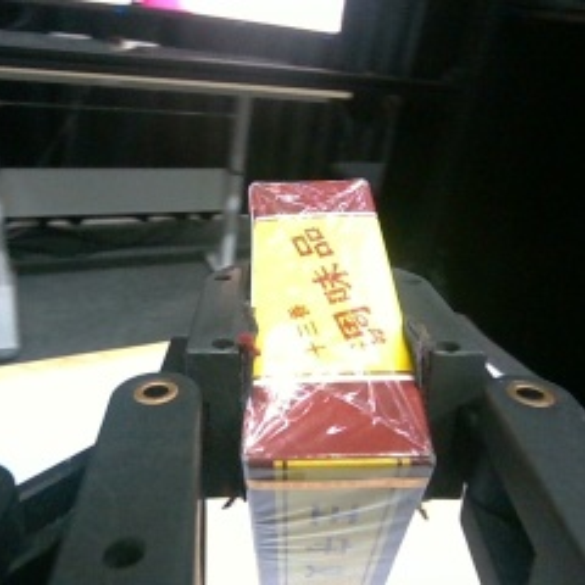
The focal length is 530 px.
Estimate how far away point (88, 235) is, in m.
2.184
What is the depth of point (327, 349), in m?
0.076
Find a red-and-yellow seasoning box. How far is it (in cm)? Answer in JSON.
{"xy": [337, 444], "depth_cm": 6.5}
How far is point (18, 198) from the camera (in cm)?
167.5
